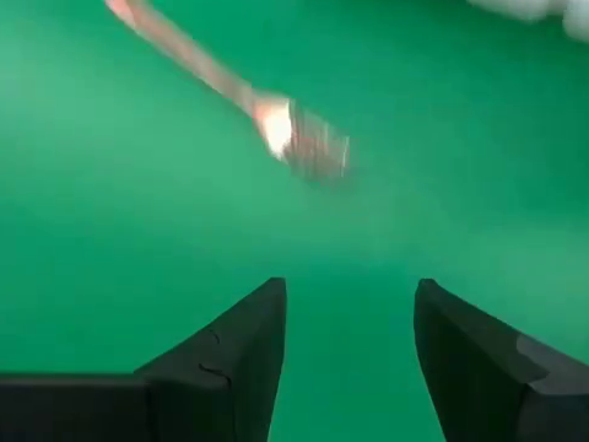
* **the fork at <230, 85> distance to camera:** 25.7 cm.
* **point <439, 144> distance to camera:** 23.0 cm.
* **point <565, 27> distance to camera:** 22.5 cm.
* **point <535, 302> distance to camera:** 21.1 cm.
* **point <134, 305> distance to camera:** 25.0 cm.
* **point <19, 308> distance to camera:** 26.2 cm.
